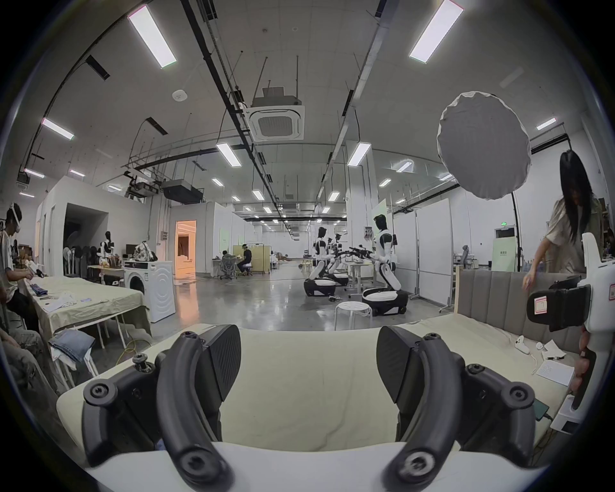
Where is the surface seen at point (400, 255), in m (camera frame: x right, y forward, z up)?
(2.213, 3.968, -0.196)

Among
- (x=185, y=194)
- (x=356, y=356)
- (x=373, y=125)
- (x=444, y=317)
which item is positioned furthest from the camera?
(x=185, y=194)

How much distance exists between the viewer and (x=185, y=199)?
6.046 m

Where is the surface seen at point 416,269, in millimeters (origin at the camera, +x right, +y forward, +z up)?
(2250, 3307, -474)

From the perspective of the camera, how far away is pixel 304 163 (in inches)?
296.35

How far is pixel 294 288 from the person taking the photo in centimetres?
520.2

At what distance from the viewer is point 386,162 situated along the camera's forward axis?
6.976m

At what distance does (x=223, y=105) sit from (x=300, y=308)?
5.627 meters

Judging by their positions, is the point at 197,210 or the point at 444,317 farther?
the point at 197,210

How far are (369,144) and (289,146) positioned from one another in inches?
155.38

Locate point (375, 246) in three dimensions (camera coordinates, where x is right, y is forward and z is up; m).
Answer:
(1.107, 2.827, 0.002)

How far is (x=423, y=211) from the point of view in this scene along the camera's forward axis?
118.64 inches

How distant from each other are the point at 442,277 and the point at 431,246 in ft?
2.035

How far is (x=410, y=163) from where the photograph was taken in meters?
6.908

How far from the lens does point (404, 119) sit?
4350 mm

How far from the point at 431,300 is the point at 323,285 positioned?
2.270 metres

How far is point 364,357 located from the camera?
72.5 cm

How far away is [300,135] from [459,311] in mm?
3713

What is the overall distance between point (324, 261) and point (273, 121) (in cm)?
310.3

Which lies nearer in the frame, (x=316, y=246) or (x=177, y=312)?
(x=177, y=312)

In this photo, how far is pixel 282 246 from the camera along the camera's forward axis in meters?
8.358

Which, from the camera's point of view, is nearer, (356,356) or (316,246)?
(356,356)

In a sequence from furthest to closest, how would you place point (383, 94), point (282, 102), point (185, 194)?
1. point (185, 194)
2. point (383, 94)
3. point (282, 102)
